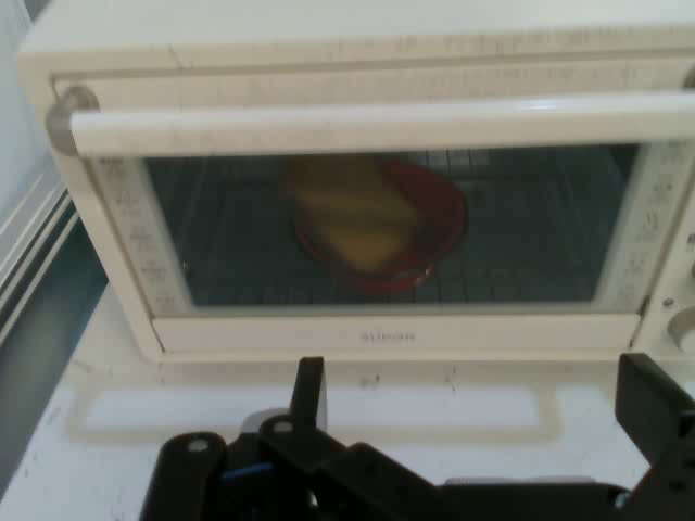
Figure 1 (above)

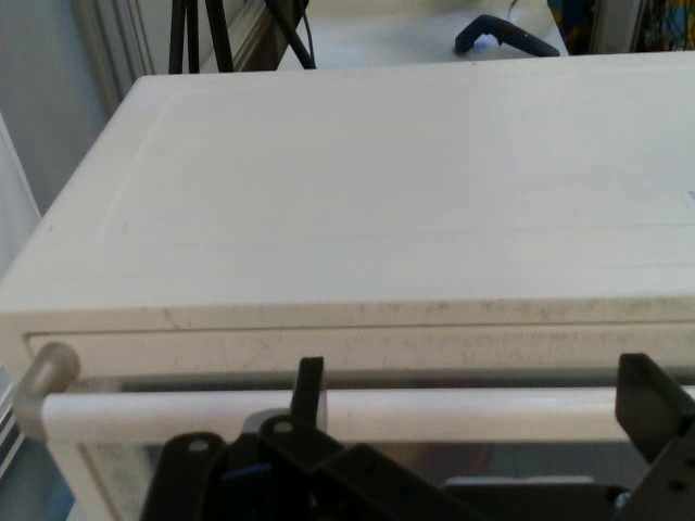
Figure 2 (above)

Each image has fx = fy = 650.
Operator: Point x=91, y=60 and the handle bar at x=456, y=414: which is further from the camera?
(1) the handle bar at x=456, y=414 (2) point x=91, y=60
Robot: (2) point x=91, y=60
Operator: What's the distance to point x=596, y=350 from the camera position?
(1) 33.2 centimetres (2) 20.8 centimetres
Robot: (1) 33.2 centimetres
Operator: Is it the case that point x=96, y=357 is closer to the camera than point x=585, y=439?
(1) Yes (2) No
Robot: (2) No
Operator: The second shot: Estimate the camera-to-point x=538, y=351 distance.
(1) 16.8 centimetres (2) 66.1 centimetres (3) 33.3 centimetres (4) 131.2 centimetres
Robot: (3) 33.3 centimetres
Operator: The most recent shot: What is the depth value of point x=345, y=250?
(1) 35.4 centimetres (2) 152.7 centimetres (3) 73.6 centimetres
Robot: (1) 35.4 centimetres
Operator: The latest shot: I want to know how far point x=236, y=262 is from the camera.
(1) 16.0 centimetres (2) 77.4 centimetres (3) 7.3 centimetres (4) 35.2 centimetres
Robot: (4) 35.2 centimetres
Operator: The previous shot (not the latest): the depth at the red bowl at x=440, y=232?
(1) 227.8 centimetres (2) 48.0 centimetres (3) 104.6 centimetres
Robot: (2) 48.0 centimetres
